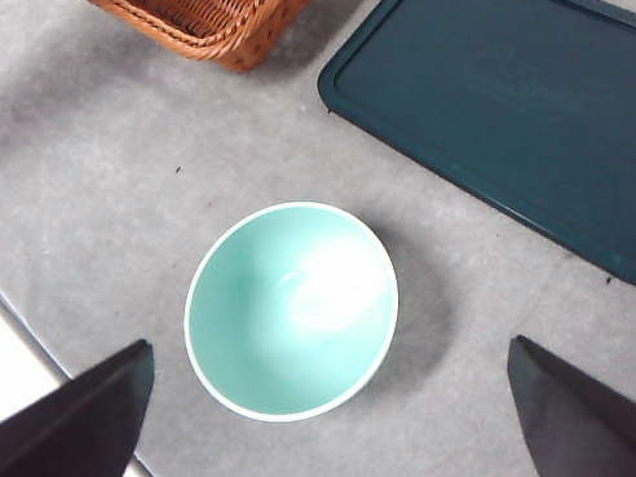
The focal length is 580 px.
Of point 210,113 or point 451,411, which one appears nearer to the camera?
point 451,411

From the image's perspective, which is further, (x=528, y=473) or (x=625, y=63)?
(x=625, y=63)

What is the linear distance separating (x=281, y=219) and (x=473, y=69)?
17.7 cm

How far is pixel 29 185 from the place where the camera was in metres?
0.473

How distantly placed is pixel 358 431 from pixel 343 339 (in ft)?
0.173

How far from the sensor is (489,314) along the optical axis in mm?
339

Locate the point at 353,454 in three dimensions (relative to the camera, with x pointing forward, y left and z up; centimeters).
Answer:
(33.2, -2.0, -12.1)

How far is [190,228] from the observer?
41.8 cm

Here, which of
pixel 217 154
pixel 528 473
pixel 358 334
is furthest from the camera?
pixel 217 154

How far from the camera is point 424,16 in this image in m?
0.427

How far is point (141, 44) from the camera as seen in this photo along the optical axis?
500 mm

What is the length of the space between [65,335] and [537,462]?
371mm

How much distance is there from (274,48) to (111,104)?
14.4 cm

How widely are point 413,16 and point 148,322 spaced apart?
292 millimetres

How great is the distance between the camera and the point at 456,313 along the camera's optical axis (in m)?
0.345

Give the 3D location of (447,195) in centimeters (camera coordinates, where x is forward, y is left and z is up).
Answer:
(37.3, -8.4, 2.8)

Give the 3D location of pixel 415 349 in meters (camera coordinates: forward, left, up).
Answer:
(0.344, -0.057, -0.065)

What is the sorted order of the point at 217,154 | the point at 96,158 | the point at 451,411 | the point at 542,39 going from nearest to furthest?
the point at 451,411 < the point at 542,39 < the point at 217,154 < the point at 96,158

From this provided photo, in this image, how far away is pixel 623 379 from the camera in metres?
0.309

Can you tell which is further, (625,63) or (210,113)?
(210,113)

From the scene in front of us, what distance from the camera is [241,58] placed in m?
0.430

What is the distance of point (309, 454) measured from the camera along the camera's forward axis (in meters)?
0.339

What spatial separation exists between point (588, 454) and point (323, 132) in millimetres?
346
